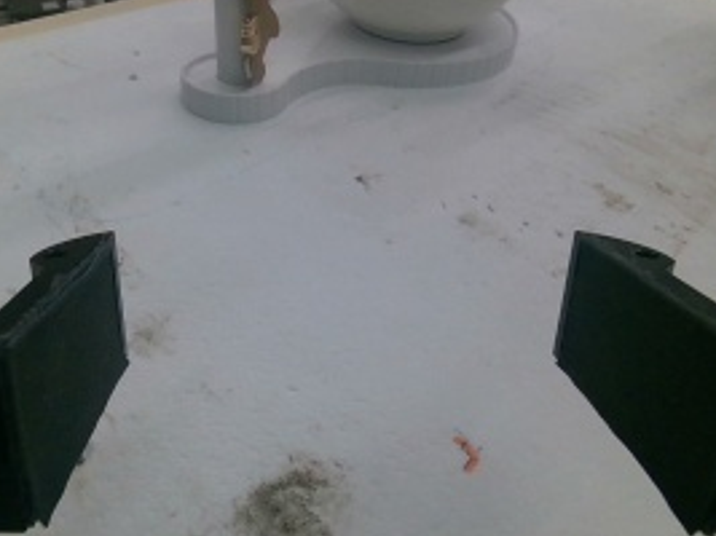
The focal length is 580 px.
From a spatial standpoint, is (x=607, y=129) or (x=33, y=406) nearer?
(x=33, y=406)

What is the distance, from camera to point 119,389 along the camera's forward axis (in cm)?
17.2

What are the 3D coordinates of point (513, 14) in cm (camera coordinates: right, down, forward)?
(12.0, -19.9, 46.9)

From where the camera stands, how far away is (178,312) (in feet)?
0.648

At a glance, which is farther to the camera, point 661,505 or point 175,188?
point 175,188

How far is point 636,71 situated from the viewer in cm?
40.5

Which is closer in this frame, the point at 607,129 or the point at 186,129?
the point at 186,129

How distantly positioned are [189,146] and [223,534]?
0.188 metres

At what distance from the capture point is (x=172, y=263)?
21.5 centimetres

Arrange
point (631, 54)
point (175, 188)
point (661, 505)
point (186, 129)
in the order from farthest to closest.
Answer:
point (631, 54), point (186, 129), point (175, 188), point (661, 505)

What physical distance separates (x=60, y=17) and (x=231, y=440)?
0.349 m

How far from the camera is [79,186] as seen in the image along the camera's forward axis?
0.242 metres

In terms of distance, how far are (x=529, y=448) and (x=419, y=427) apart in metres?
0.032

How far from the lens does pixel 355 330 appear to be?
7.98 inches

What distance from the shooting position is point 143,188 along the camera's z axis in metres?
0.246

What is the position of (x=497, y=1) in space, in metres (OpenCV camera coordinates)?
(0.079, -0.153, 0.342)

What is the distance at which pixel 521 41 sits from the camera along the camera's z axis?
424 millimetres

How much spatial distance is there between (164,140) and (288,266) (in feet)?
0.349

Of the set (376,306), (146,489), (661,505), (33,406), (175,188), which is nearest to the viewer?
(33,406)

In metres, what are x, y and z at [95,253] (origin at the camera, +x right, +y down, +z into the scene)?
(-0.043, -0.002, 0.090)

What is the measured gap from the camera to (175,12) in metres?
0.402

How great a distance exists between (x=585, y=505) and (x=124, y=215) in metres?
0.191

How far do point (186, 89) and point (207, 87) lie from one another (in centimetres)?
1.2
